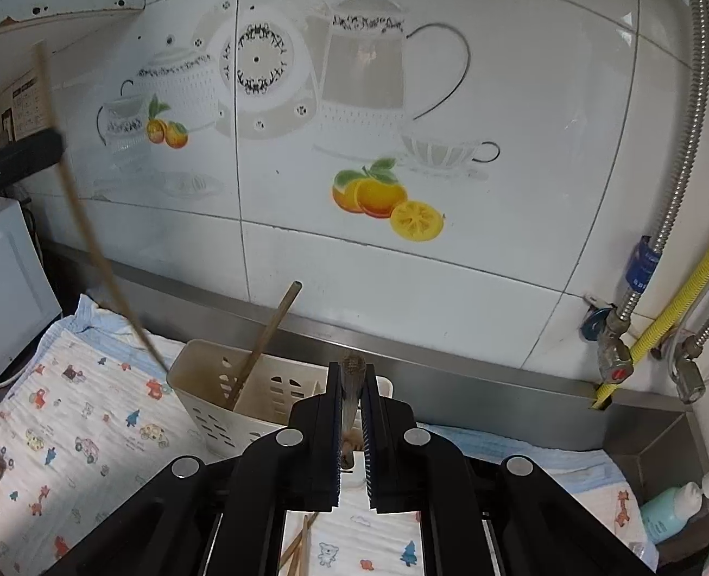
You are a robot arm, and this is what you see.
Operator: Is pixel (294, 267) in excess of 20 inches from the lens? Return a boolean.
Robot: false
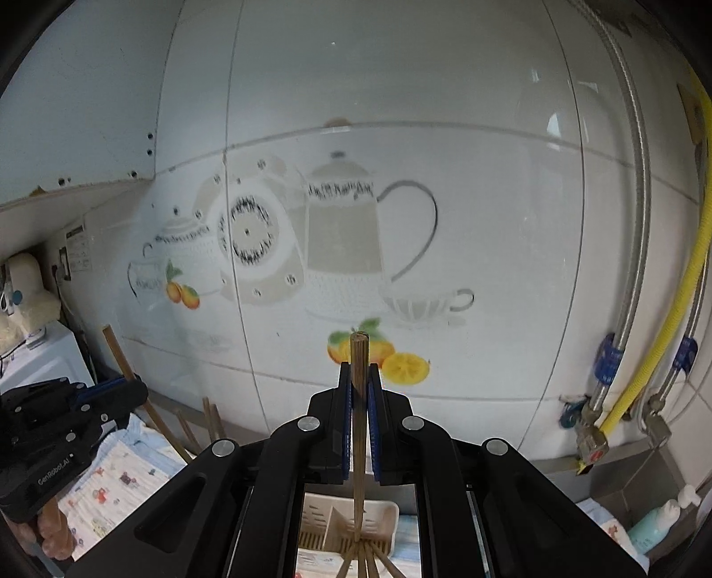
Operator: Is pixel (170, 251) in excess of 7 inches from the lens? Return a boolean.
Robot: true
